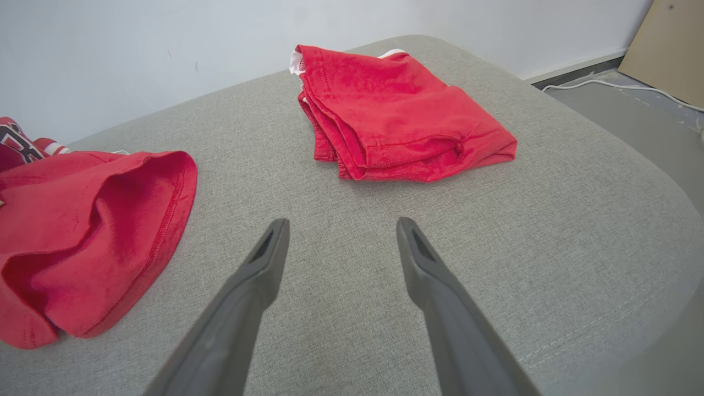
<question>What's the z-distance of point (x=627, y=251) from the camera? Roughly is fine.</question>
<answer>I'd estimate 188 mm.</answer>
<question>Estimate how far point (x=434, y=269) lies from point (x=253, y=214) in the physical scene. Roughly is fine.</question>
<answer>About 179 mm.</answer>
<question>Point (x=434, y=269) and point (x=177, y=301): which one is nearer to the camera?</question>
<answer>Looks like point (x=434, y=269).</answer>
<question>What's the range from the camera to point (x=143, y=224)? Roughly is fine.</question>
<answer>Roughly 221 mm.</answer>
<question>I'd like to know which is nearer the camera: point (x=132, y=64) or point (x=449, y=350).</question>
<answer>Going with point (x=449, y=350).</answer>
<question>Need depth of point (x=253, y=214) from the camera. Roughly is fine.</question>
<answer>Maybe 227 mm.</answer>
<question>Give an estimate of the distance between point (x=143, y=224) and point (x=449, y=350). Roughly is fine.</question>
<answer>My estimate is 252 mm.</answer>
